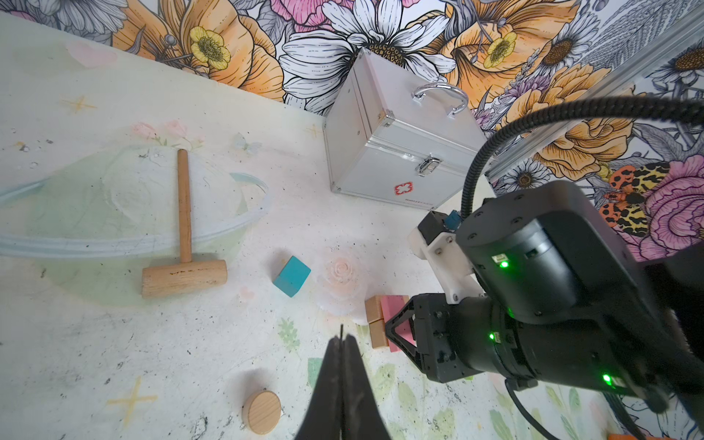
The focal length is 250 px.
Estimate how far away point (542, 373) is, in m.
0.166
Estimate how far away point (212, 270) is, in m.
0.260
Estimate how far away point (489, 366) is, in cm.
19.8
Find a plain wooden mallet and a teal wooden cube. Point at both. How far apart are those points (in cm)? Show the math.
Plain wooden mallet: pixel (187, 277), depth ≈ 24.6 cm
Teal wooden cube: pixel (294, 274), depth ≈ 29.5 cm
Difference in the image plane ≈ 9.7 cm
Depth difference = 29.5 − 24.6 = 4.9 cm
Total distance = √(difference in the image plane² + depth difference²) = √(9.7² + 4.9²) = 10.9 cm
